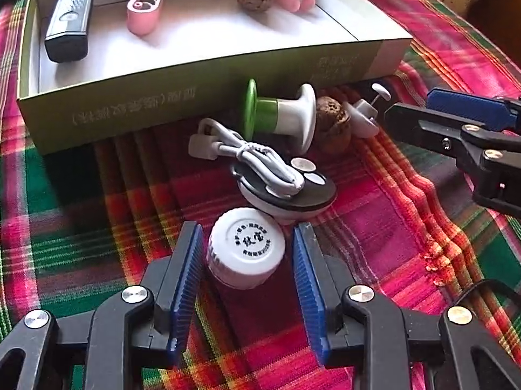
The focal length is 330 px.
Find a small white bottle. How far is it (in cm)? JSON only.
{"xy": [245, 249], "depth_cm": 11.1}
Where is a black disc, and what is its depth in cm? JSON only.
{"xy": [289, 190], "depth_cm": 11.8}
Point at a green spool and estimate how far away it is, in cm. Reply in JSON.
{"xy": [279, 112], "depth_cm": 15.1}
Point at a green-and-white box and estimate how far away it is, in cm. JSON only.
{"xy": [192, 98], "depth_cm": 15.7}
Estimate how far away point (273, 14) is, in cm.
25.8
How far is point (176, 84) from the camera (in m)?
0.146
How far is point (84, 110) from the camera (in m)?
0.131
